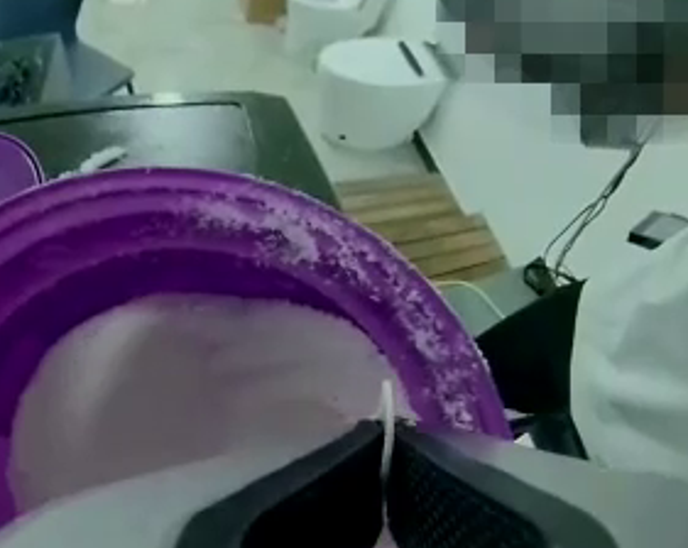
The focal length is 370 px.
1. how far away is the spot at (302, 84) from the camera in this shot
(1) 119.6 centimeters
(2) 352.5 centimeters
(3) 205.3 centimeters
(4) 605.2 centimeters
(3)
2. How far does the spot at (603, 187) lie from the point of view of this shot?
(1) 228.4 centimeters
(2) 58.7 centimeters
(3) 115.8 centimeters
(3)
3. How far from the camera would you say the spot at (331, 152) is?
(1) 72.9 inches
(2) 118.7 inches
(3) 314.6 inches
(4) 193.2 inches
(1)
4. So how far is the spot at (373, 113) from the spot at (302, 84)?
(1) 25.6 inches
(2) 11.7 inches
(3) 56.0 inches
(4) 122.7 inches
(1)
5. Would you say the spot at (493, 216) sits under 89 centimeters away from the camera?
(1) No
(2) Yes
(1)
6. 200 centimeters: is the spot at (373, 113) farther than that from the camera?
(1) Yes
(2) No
(2)
